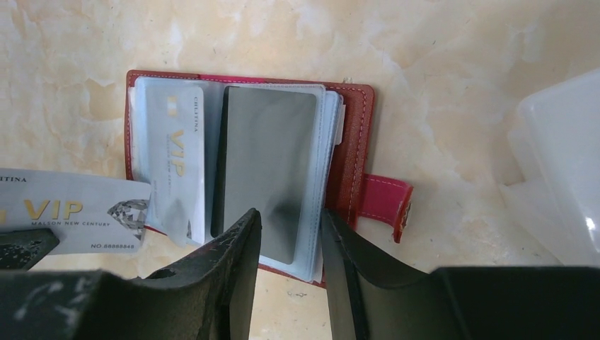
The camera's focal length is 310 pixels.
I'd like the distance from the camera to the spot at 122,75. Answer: Roughly 21 centimeters.
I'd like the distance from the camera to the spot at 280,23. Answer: Roughly 16 centimeters.
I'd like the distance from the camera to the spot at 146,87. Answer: Roughly 18 centimeters.
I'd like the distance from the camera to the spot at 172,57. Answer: Roughly 19 centimeters.
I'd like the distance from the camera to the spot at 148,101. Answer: Roughly 18 centimeters.
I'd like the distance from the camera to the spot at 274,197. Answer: Roughly 16 centimeters.
